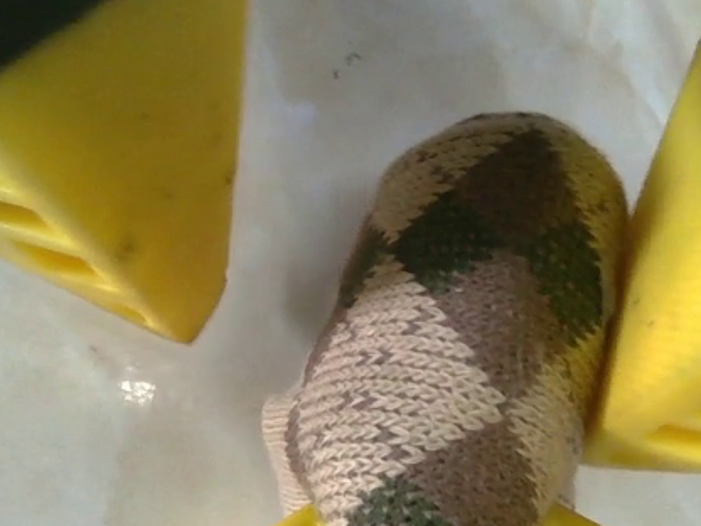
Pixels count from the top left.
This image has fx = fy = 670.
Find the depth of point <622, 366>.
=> 7.1 cm.
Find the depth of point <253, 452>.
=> 11.5 cm.
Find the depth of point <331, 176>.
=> 13.5 cm.
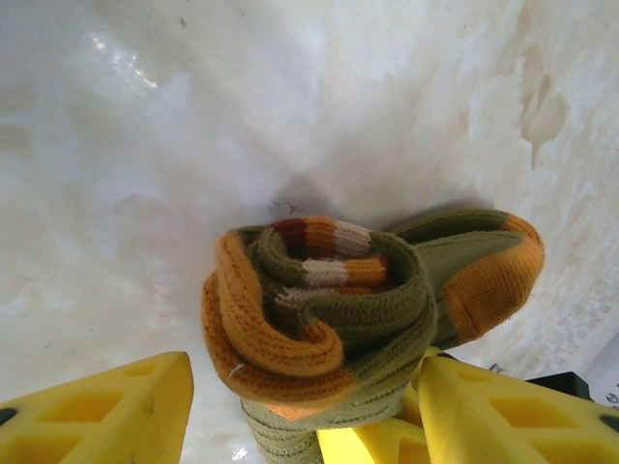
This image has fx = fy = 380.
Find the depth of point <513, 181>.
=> 17.4 cm.
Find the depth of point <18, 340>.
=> 8.7 cm.
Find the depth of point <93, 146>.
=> 7.6 cm.
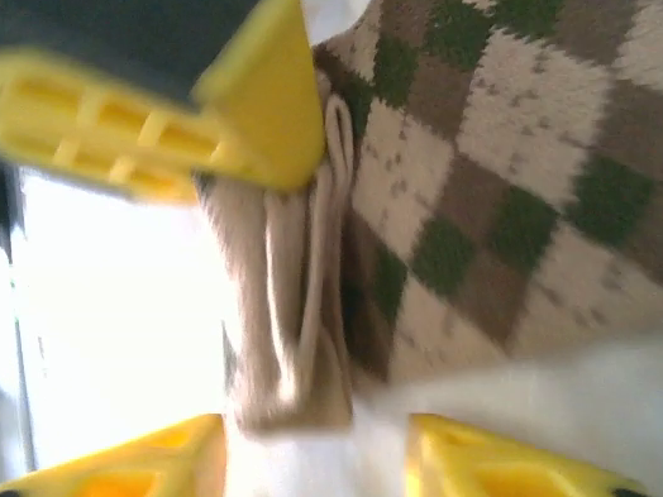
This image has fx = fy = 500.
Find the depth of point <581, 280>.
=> 8.3 cm.
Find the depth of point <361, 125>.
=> 10.9 cm.
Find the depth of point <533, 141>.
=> 8.9 cm.
